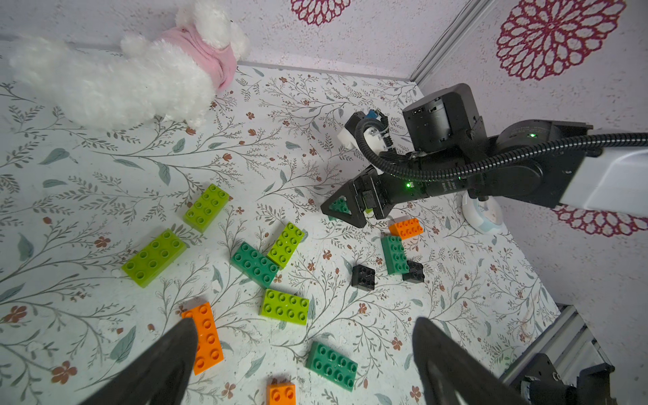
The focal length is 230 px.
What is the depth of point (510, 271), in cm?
54.1
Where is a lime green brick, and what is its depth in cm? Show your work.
Pixel: (206, 208)
Opposite edges: (197, 200), (216, 215)
Size in pixels = sqrt((216 - 197)^2 + (215 - 200)^2) = 24 px
Actual size: about 3.3 cm
Depth = focal length * actual size / size in pixels = 230 * 3.3 / 24 = 31.6 cm
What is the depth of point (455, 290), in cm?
45.6
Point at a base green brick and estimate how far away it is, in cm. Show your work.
Pixel: (163, 250)
Opposite edges: (145, 247), (164, 268)
Size in pixels = sqrt((164 - 145)^2 + (268 - 247)^2) = 28 px
Actual size: about 3.5 cm
Depth = focal length * actual size / size in pixels = 230 * 3.5 / 28 = 28.8 cm
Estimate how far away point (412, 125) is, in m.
0.266
